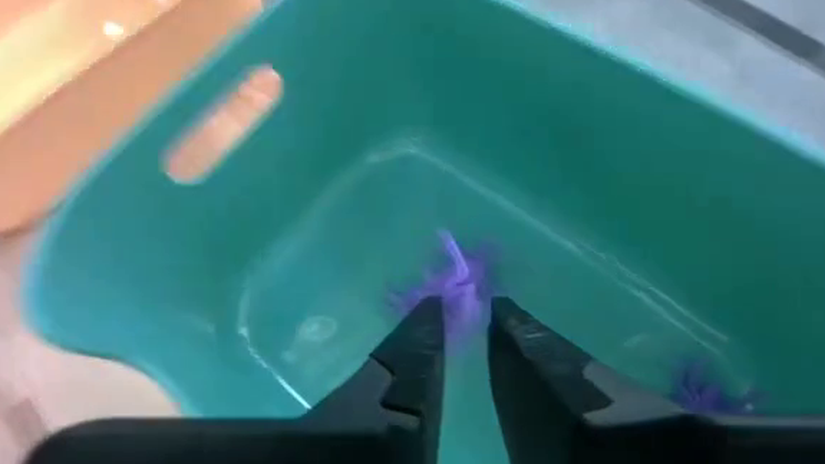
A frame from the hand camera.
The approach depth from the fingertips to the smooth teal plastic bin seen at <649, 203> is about 45 mm.
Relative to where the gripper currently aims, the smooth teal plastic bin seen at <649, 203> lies 59 mm right and 16 mm up.
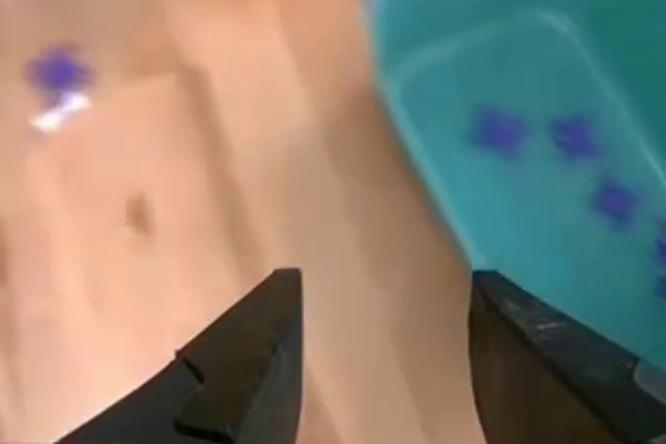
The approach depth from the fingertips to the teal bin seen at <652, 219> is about 207 mm.
